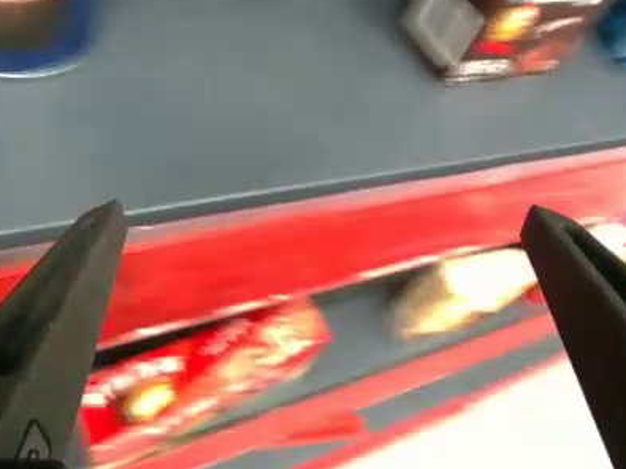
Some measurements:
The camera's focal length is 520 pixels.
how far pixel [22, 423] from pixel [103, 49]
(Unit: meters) roughly 0.181 meters
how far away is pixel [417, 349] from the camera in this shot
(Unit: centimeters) About 68.6 centimeters from the camera.
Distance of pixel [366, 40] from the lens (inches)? It's roughly 10.8 inches from the lens.
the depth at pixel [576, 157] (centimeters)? Roughly 27.6 centimeters.
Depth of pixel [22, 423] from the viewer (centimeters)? About 7.1 centimeters.
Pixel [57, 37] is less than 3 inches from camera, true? nope
